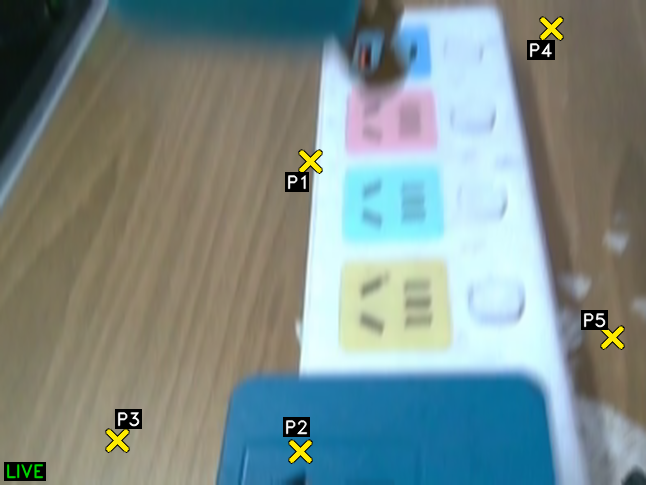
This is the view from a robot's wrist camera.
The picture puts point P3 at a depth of 21 centimeters.
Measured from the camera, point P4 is 32 centimeters away.
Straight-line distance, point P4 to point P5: 18 centimeters.
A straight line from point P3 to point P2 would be 12 centimeters long.
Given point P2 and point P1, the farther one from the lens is point P1.
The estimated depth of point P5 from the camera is 21 centimeters.
